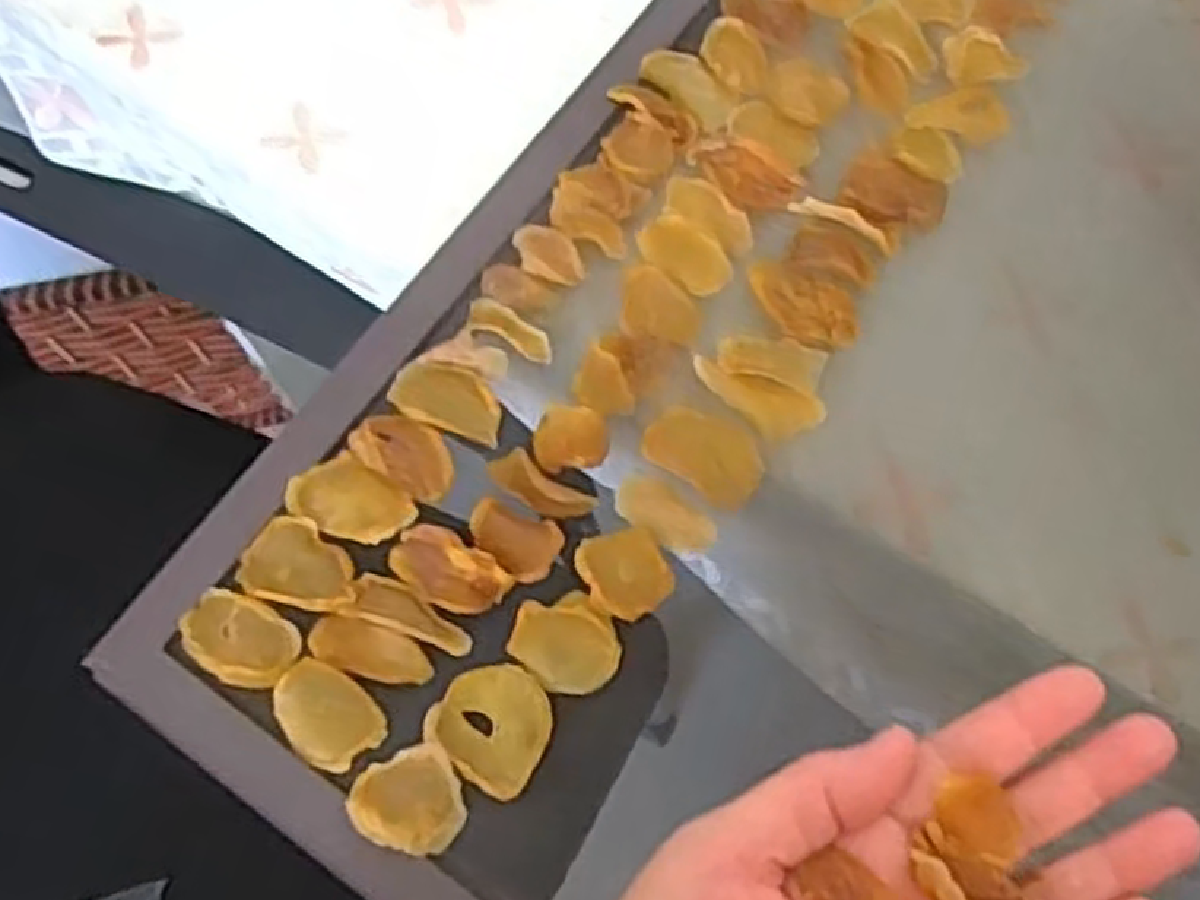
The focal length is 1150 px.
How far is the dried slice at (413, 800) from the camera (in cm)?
32.9
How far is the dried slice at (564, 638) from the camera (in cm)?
34.8
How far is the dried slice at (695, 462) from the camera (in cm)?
36.8
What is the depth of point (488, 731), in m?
0.34
